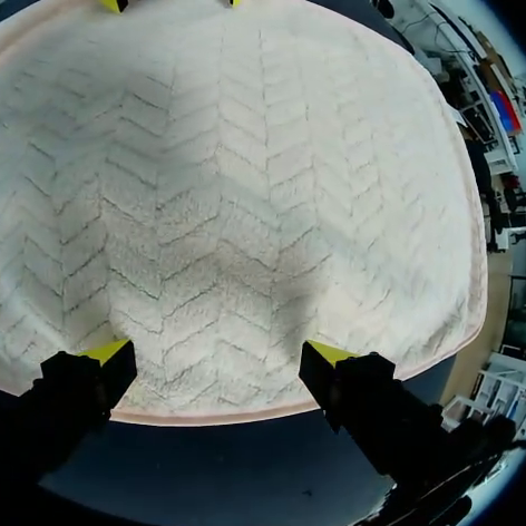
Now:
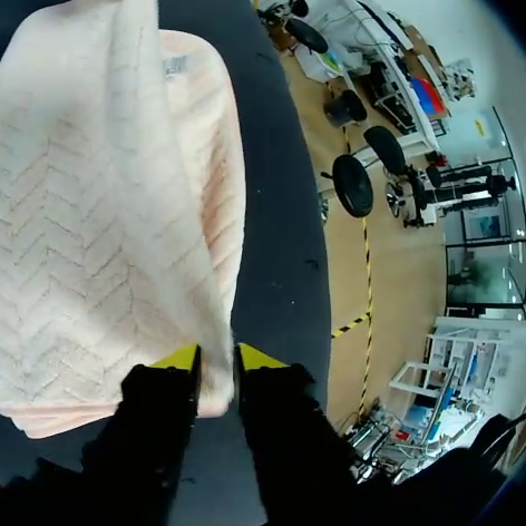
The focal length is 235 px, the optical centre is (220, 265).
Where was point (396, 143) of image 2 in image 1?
[483, 158]
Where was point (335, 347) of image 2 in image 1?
hidden
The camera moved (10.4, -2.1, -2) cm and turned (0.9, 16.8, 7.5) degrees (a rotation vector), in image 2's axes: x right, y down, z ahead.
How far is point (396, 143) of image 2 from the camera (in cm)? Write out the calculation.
Match in image 1: (483, 158)
Lens distortion: too large to triangulate
Depth ≈ 72.5 cm
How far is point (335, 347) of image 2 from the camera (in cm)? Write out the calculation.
Match in image 1: hidden, so can't triangulate
Depth ≈ 133.2 cm
